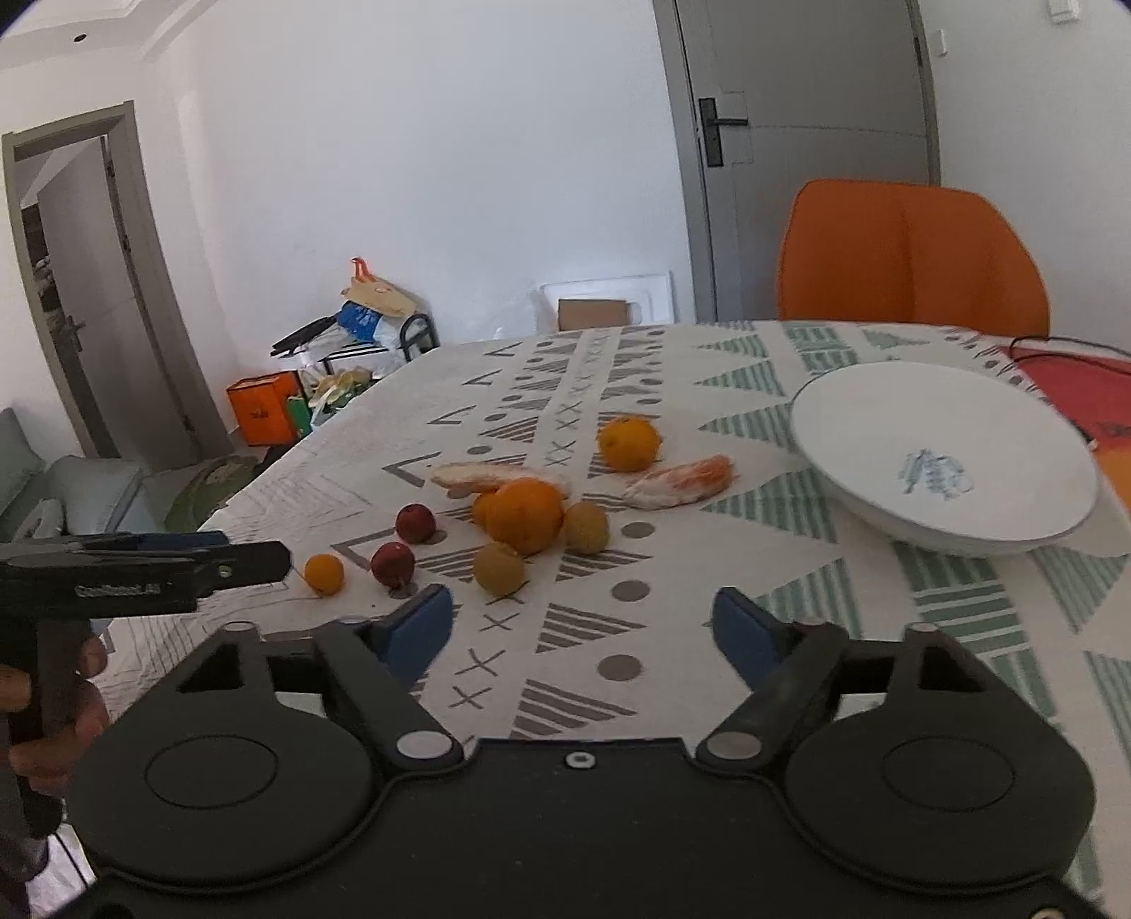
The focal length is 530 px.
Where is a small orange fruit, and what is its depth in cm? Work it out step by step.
Location: (630, 442)
Edges: (603, 458), (656, 431)
Size in pixels = sqrt((656 - 603)^2 + (458 - 431)^2) = 59 px
Physical size ≈ 3.8 cm
Distance from the camera = focal length * physical size / size in pixels = 530 * 3.8 / 59 = 34.1 cm
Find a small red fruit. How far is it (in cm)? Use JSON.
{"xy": [394, 563], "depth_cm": 27.2}
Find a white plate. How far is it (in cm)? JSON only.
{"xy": [952, 461], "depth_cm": 28.1}
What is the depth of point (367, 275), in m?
1.864
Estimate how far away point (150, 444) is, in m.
2.219
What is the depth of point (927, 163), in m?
1.216
